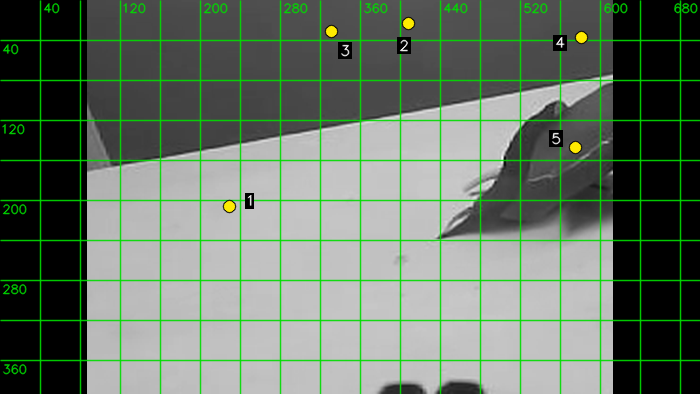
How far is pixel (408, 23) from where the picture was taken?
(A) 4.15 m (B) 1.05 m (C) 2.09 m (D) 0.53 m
(B) 1.05 m
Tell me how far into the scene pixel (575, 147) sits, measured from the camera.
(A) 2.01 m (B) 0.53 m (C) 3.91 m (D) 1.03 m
(B) 0.53 m
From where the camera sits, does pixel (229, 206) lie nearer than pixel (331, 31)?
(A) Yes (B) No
(A) Yes
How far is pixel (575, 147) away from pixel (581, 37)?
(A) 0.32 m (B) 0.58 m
(B) 0.58 m
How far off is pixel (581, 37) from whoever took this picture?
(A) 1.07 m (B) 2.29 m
(A) 1.07 m
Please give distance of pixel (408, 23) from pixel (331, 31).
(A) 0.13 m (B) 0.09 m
(B) 0.09 m
